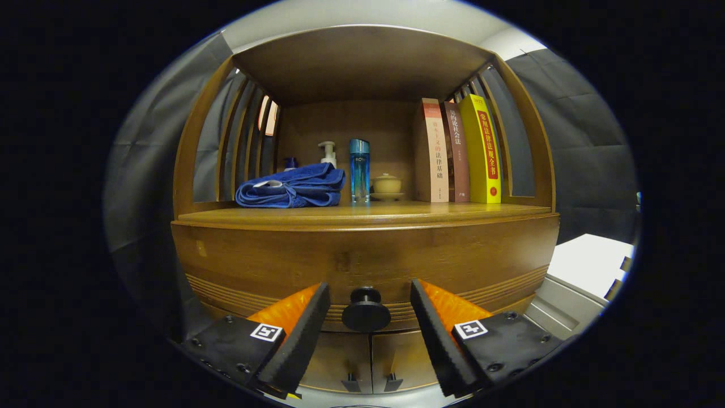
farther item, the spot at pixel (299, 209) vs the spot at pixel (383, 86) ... The spot at pixel (383, 86)
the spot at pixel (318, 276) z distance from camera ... 0.17 m
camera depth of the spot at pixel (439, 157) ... 0.36 m
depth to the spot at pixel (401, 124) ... 0.53 m
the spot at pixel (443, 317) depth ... 0.08 m
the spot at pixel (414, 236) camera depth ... 0.17 m
